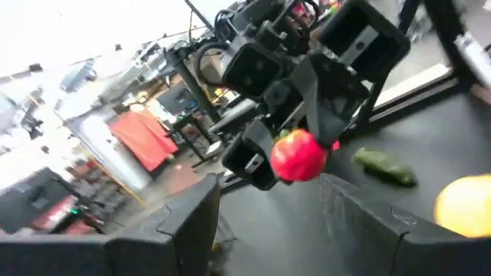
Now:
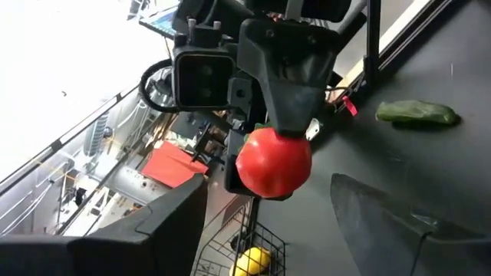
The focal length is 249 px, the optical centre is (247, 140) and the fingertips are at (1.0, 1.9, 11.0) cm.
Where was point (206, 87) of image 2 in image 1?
[250, 76]
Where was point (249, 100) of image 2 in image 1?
[279, 103]
